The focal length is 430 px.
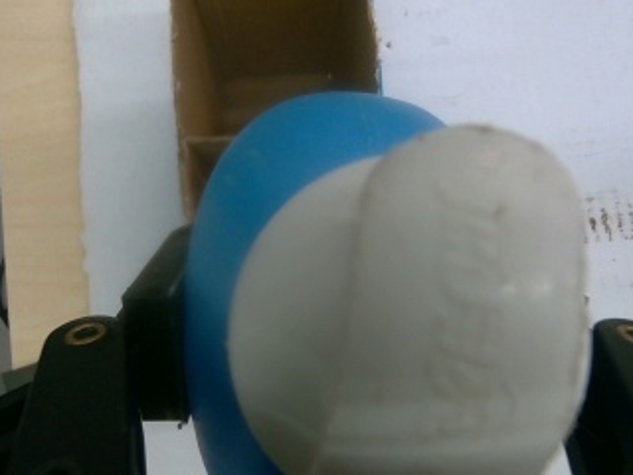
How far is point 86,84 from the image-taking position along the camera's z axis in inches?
14.58

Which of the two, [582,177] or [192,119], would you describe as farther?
[582,177]

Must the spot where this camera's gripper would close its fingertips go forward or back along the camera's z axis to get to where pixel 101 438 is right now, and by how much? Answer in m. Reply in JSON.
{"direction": "back", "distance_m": 0.060}

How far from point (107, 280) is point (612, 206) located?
17.41 inches

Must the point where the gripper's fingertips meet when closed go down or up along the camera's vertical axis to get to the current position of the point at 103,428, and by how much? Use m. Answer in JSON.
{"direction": "down", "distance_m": 0.018}

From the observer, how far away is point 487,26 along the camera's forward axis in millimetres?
386

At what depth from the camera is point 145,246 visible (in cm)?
36.4

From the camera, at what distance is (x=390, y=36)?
0.380 metres

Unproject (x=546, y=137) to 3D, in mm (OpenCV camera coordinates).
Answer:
(199, -87, 383)

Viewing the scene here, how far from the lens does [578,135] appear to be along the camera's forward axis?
38.5 centimetres

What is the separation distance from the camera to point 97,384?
0.205 feet

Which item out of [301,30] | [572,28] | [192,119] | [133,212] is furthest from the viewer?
[572,28]

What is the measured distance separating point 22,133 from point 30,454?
1.372 ft

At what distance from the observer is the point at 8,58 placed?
37.7cm

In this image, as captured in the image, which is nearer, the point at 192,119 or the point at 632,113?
the point at 192,119

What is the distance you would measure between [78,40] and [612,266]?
0.509 metres

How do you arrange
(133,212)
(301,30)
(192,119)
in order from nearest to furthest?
(192,119) < (301,30) < (133,212)

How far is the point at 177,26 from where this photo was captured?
213mm

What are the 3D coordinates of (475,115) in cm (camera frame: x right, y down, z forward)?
(13.7, -10.6, 38.0)

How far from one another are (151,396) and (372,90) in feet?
0.596

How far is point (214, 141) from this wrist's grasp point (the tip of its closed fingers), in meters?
0.114

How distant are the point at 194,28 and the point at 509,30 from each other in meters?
0.281

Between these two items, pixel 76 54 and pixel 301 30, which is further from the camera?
pixel 76 54

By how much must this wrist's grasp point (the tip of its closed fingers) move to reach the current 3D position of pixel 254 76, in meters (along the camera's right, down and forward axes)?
(-0.056, -0.144, 0.248)

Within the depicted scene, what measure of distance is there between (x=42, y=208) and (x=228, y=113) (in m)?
0.191

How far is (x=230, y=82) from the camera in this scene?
14.26 inches

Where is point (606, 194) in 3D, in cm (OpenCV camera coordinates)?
(24.9, -3.7, 38.4)
